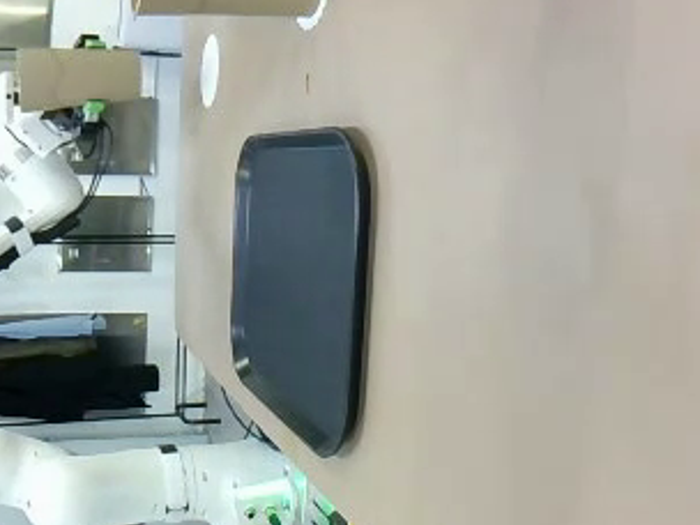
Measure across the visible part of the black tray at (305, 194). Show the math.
True size ≈ 26.3 cm
Edges: (294, 430), (305, 131)
Size in the image = √((305 - 294)² + (430 - 131)²) = 299 px
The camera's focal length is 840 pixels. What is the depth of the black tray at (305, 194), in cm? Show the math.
Distance from the camera = focal length × true size / size in the image = 840 × 26.3 / 299 = 73.9 cm
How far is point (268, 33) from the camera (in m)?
0.832
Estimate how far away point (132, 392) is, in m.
4.518
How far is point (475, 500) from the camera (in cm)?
47.7
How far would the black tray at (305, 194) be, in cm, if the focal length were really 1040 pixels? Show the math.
Distance from the camera = focal length × true size / size in the image = 1040 × 26.3 / 299 = 91.5 cm
